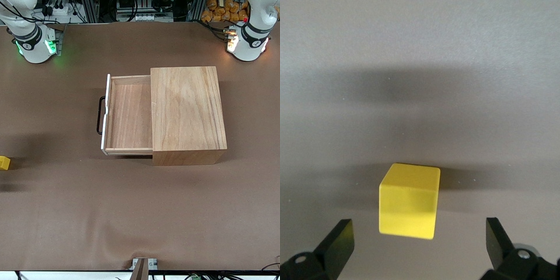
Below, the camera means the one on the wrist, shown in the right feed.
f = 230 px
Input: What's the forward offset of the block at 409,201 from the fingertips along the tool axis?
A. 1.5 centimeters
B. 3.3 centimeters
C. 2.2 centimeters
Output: B. 3.3 centimeters
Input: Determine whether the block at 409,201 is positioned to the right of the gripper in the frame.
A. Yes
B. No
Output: B. No
